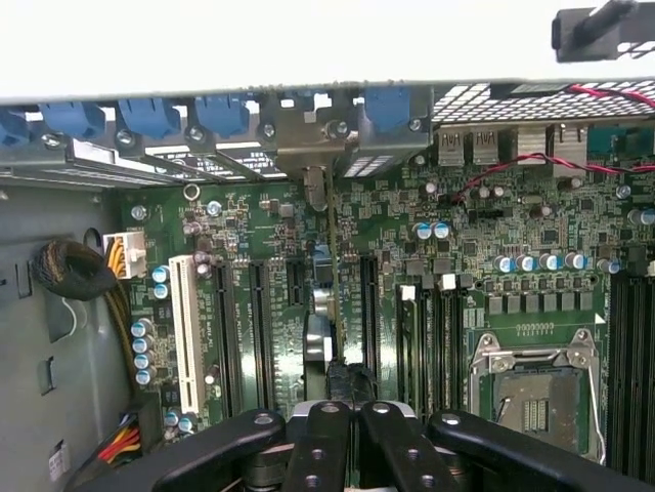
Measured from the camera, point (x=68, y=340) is 184mm away.
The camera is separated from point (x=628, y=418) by 235mm.
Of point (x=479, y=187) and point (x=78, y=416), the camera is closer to point (x=78, y=416).
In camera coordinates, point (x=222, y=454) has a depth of 87mm.
